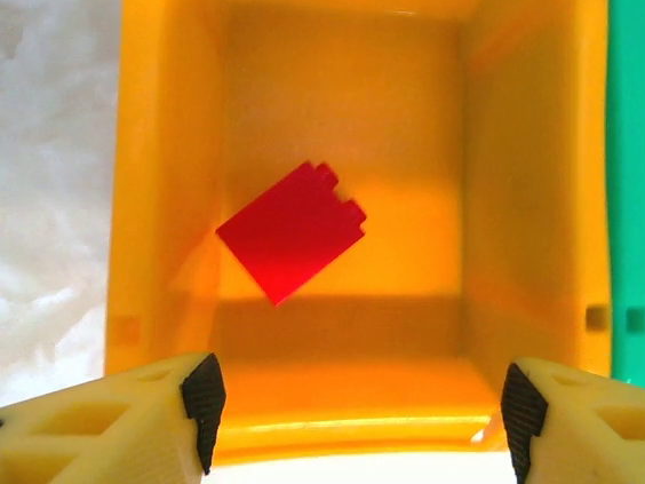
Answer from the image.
In this wrist-cam shot, is the orange bin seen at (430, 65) on the left or the right side of the fingers? Use a full sentence. To grasp the orange bin, the jaws have to slide right.
If the end effector should aim straight at the red lego, what in-plane move is needed? Use a full sentence. Lining up the fingers on the red lego means moving them 25mm to the left and 1mm up.
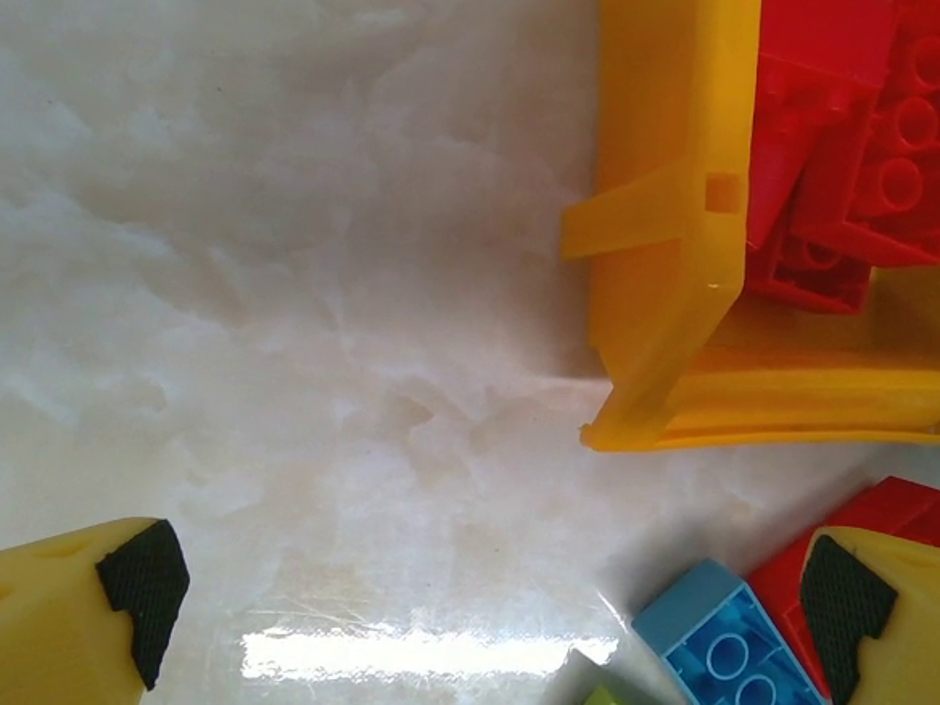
In this wrist-cam shot, is the blue brick on the left or the right side of the fingers? Use a full sentence. To grasp the blue brick, the jaws have to slide right.
